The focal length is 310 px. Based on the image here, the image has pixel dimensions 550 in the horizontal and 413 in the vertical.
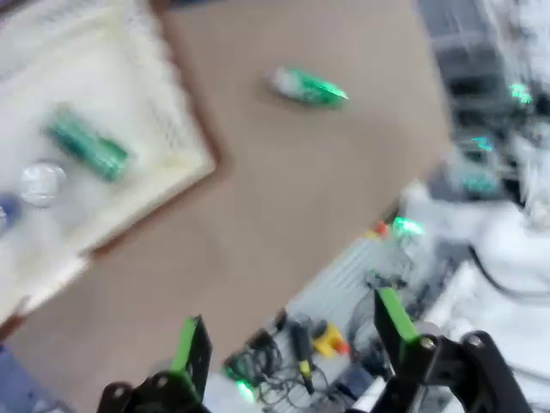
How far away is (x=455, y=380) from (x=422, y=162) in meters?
0.853

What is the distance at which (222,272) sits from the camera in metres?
0.526

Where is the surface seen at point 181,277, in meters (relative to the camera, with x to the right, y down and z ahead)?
(-0.153, 0.107, 0.485)

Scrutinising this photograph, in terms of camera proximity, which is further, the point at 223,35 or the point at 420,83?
the point at 420,83

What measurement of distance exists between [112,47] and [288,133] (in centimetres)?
34.0

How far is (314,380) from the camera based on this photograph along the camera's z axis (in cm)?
86.8

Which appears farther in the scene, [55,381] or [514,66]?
[514,66]

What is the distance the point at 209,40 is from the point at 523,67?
9.416ft

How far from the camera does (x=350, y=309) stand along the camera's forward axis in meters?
0.923

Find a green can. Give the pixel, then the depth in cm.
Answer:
(88,149), 33.9 cm

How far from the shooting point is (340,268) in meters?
0.874

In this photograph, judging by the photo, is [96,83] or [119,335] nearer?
[96,83]

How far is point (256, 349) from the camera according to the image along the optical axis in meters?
0.711

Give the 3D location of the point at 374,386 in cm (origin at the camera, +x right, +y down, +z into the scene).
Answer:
(33.7, 59.8, 91.4)

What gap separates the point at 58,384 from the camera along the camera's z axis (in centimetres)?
36.9

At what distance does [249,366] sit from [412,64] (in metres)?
0.904

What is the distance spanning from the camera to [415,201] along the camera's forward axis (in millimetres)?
938

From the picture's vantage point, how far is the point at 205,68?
0.456m
